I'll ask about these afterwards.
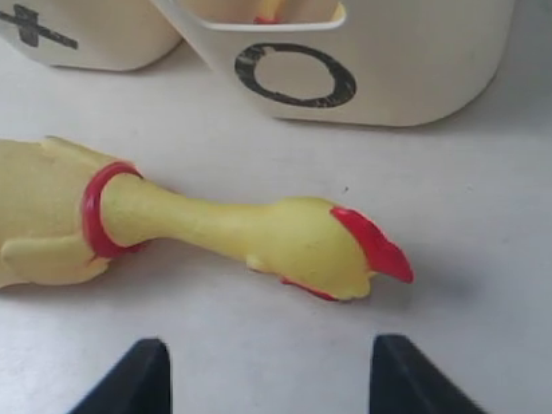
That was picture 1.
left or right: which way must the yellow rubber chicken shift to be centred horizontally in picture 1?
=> Right
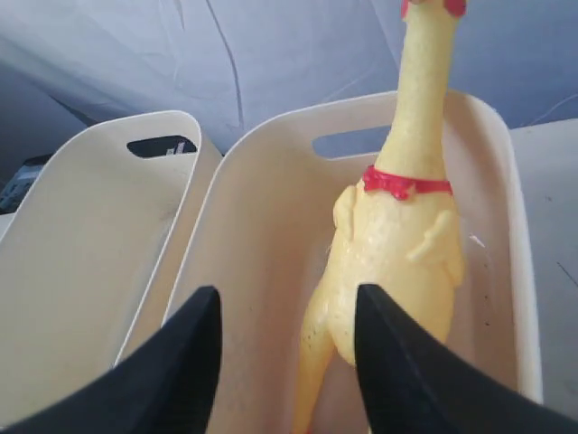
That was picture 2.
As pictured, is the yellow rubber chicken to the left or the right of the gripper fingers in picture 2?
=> Right
